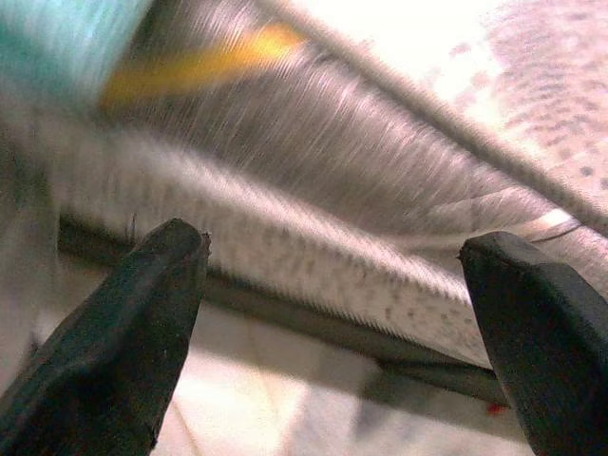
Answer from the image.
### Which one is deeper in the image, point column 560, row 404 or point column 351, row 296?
point column 351, row 296

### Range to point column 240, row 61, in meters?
approx. 0.11 m

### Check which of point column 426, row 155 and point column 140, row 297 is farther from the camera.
point column 426, row 155

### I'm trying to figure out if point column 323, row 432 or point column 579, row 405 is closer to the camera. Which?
point column 579, row 405

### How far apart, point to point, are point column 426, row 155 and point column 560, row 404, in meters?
approx. 0.08 m

